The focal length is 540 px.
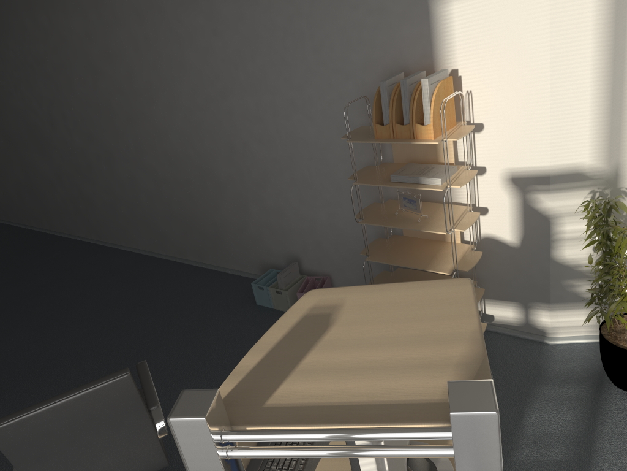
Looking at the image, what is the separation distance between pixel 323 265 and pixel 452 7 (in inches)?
81.6

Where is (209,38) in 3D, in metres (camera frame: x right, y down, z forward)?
(-0.73, -1.39, 3.84)

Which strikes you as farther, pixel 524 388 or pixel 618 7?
pixel 524 388

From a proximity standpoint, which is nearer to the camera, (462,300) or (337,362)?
(337,362)

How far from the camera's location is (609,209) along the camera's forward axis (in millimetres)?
2590

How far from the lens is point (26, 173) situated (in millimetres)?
6547

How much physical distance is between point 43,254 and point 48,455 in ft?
15.5

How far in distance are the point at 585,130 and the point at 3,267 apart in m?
5.93

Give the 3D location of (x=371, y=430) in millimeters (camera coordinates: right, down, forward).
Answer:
(96, 325, 904)

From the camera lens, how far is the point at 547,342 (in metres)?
3.27

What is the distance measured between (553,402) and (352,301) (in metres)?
2.05

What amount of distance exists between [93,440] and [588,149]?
8.64ft

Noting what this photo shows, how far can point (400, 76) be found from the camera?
2900 mm

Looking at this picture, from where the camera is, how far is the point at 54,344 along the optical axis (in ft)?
14.2

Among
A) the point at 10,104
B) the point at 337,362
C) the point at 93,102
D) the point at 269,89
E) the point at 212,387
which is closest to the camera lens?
the point at 337,362

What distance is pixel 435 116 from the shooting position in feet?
8.86

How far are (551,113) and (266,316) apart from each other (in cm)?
243

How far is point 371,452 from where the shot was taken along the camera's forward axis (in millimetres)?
918

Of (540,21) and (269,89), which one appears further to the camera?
(269,89)

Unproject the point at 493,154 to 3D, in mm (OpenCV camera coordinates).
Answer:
(989, -441, 2977)

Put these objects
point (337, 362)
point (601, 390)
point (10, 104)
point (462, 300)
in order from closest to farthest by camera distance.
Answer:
point (337, 362), point (462, 300), point (601, 390), point (10, 104)

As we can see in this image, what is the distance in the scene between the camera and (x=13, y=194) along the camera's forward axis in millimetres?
7061

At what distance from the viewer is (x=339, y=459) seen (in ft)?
5.37
